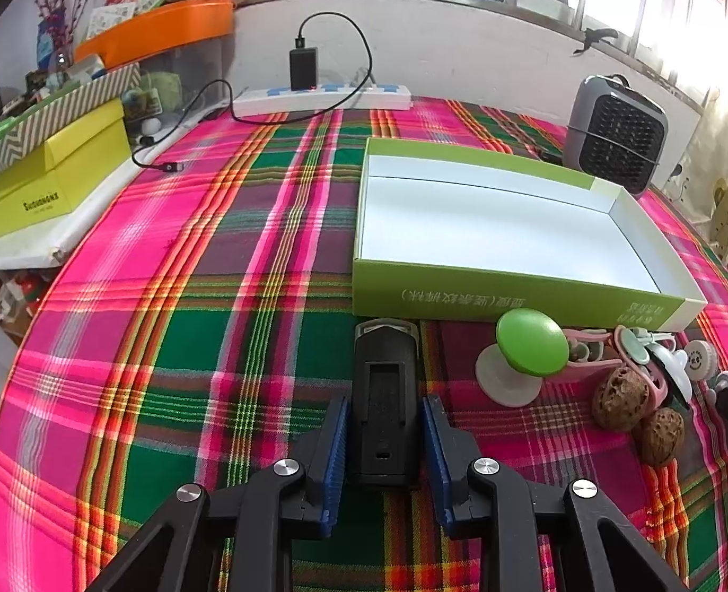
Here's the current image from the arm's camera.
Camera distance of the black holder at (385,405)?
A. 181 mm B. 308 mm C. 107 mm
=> C.
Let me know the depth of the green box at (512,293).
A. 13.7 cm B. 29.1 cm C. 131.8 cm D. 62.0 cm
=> A.
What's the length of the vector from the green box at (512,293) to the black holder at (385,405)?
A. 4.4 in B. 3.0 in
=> B.
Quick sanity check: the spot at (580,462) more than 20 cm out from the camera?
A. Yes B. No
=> B.
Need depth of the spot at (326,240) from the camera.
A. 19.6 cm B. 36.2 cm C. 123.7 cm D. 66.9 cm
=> A.
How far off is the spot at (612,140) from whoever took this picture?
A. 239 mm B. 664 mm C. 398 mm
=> A.
